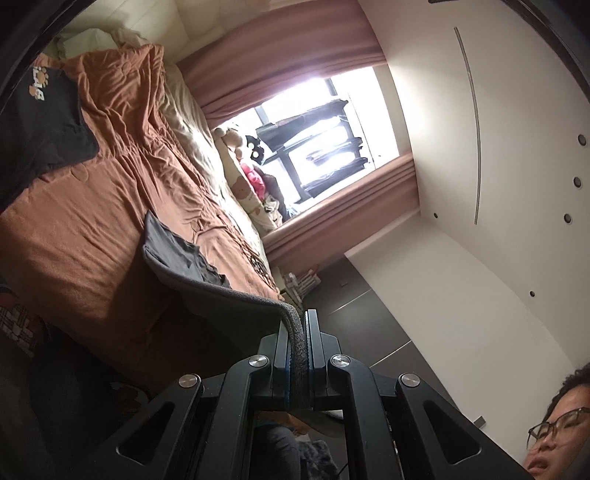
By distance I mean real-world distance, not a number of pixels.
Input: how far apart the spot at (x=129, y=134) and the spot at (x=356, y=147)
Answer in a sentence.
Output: The distance from the spot at (x=129, y=134) to the spot at (x=356, y=147) is 2.46 m.
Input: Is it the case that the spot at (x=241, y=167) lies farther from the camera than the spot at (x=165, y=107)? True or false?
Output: true
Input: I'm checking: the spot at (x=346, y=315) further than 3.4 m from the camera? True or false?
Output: false
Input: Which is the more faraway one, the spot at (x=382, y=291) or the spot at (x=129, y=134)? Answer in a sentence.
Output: Checking the spot at (x=382, y=291) against the spot at (x=129, y=134), the farther from the camera turns out to be the spot at (x=382, y=291).
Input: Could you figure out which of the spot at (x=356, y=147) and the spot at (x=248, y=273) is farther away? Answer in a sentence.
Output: Comparing the spot at (x=248, y=273) and the spot at (x=356, y=147), the more distant object is the spot at (x=356, y=147).
